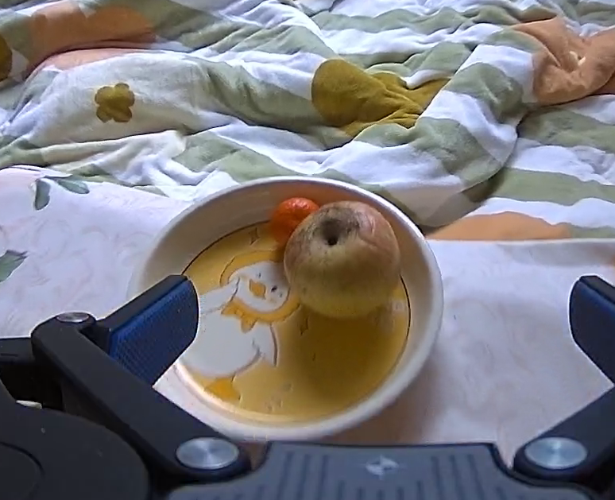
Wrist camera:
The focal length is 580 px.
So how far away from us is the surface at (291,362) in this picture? 14 inches
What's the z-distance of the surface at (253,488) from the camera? 2 inches
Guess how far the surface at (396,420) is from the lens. 13 inches
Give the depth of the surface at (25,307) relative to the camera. 16 inches
